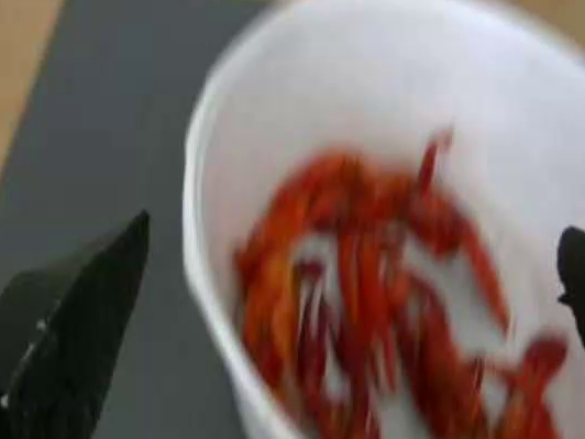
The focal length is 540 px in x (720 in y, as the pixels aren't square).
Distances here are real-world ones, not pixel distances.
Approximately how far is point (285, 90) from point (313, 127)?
0.087ft

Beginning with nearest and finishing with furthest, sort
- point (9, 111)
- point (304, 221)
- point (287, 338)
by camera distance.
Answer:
point (287, 338) < point (304, 221) < point (9, 111)

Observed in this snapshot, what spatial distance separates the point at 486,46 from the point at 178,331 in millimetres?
202

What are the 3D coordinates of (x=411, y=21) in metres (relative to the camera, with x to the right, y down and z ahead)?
(0.068, -0.083, 0.301)

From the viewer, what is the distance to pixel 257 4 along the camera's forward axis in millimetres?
414

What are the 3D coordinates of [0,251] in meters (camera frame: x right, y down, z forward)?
(-0.150, 0.012, 0.282)

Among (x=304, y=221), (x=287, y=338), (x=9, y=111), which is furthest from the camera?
(x=9, y=111)

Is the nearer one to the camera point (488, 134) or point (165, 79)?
point (488, 134)

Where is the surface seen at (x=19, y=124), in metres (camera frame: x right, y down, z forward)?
(-0.160, -0.042, 0.322)

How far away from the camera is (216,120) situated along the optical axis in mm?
236

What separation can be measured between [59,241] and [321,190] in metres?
0.141

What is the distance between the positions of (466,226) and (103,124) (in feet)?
0.719

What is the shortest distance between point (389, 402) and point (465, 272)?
0.077 meters

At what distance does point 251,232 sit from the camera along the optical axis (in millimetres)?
273

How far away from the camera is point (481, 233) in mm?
297

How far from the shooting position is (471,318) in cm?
29.1

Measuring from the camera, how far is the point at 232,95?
0.822ft

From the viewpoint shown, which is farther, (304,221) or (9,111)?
(9,111)

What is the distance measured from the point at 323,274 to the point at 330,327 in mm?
23

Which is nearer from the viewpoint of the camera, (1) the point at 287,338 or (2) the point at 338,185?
(1) the point at 287,338

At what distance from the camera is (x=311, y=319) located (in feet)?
0.870

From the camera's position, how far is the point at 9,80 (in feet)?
1.128

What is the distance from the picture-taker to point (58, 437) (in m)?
0.091
